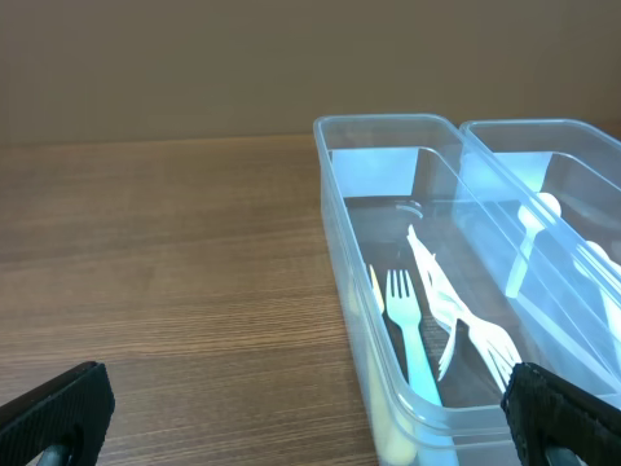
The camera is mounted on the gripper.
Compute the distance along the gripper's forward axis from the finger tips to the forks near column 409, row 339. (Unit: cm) Roughly 17.5 cm.
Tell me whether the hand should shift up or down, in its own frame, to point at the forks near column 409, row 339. Down.
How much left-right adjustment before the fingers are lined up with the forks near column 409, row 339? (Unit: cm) Right 7.3 cm.
